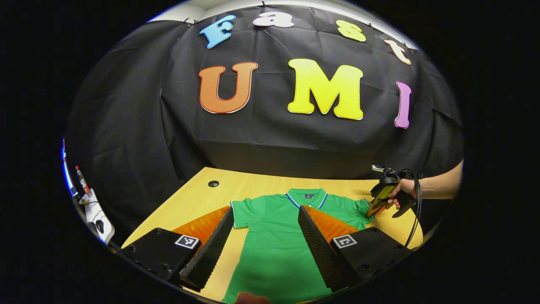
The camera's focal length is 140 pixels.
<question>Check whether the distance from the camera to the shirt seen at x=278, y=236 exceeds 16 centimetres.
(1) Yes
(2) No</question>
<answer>1</answer>
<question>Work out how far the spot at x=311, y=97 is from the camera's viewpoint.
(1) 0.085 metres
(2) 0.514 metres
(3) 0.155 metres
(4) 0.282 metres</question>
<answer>2</answer>
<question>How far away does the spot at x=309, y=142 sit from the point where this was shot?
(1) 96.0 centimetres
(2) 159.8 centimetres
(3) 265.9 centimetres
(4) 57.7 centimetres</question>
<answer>4</answer>
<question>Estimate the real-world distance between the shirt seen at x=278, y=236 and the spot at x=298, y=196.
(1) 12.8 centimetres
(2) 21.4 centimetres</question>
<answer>2</answer>
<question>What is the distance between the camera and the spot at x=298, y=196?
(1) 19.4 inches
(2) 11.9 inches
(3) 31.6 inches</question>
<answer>1</answer>
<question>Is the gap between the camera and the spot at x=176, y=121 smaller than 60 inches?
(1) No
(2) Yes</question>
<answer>2</answer>
